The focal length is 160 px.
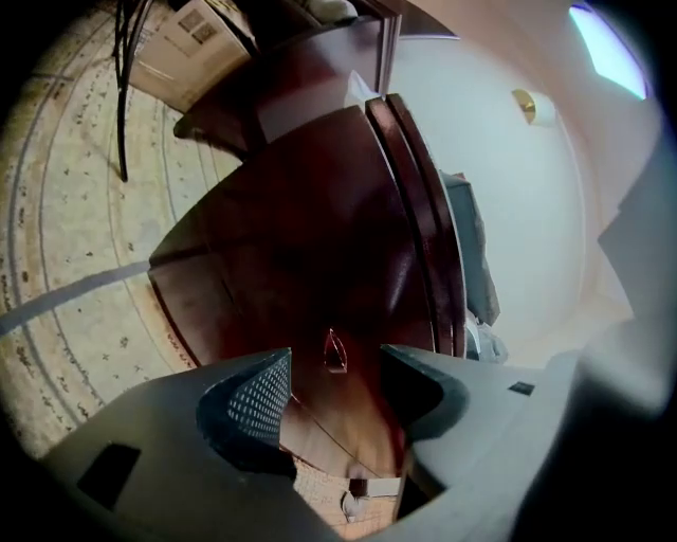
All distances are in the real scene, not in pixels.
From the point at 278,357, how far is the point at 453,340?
0.493 ft

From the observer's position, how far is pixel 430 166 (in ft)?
0.298

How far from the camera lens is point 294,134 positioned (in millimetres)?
102

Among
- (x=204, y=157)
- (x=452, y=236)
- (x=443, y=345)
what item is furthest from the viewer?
(x=204, y=157)

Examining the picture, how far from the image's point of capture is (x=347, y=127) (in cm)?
9.4

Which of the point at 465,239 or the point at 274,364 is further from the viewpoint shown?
the point at 465,239

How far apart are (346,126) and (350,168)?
3.4 centimetres

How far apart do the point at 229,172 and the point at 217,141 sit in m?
0.131

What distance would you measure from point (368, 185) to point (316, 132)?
0.058 m

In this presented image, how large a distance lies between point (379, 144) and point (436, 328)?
151mm

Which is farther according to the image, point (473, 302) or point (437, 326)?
point (473, 302)

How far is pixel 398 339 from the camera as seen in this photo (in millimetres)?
128

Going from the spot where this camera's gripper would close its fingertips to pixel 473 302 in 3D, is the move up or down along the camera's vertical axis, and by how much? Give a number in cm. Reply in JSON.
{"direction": "down", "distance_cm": 3.9}

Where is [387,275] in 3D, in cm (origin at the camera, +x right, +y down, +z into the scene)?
(4.0, 0.5, 11.6)

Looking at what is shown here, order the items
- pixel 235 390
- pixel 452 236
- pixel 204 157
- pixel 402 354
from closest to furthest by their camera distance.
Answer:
pixel 235 390
pixel 402 354
pixel 452 236
pixel 204 157

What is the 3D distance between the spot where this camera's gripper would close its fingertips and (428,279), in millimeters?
78

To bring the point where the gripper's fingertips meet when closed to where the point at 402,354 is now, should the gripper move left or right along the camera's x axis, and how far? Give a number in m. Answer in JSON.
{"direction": "right", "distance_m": 0.027}

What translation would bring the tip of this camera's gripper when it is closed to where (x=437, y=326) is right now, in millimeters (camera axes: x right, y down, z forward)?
(80, -4, 9)

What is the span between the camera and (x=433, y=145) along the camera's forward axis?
20.80 inches

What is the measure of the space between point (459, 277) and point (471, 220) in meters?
0.264

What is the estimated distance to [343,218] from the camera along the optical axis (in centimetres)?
11.2

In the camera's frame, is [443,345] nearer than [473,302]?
Yes

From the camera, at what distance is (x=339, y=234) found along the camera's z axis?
0.116 metres

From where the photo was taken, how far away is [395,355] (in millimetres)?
75

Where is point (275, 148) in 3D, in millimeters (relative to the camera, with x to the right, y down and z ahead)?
(-47, -97, 108)

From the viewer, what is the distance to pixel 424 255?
4.22 inches

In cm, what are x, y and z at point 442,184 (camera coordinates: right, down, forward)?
(7.7, -5.9, 9.4)
